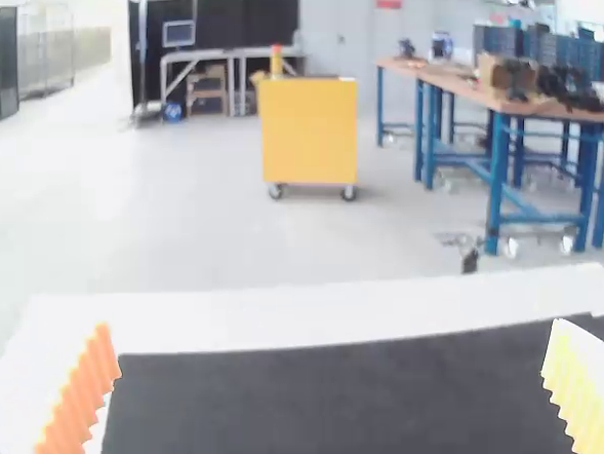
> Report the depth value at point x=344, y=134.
388.8 cm
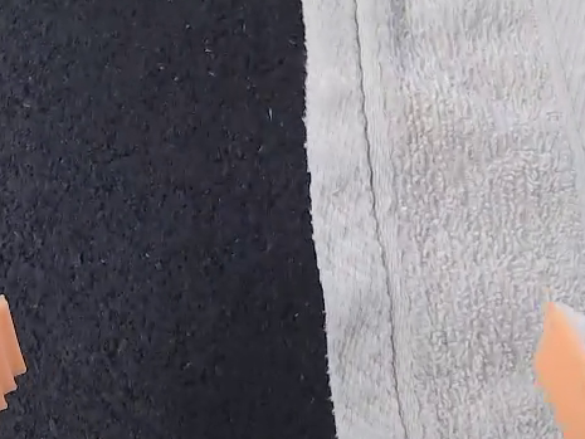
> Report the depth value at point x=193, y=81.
15.9 cm
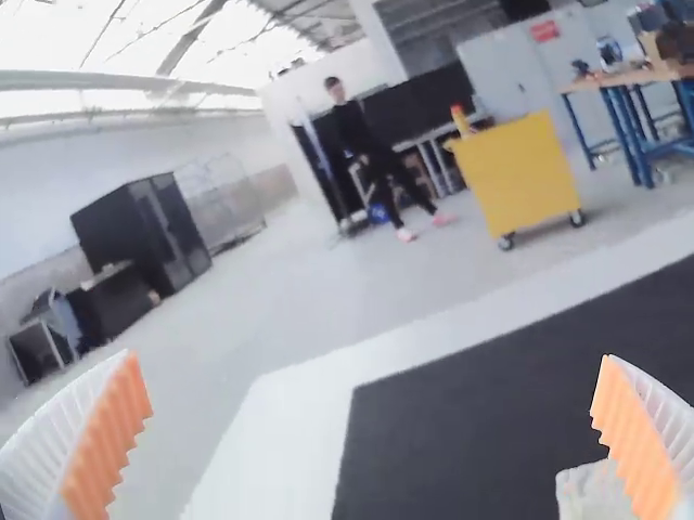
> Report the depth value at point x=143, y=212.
661.4 cm
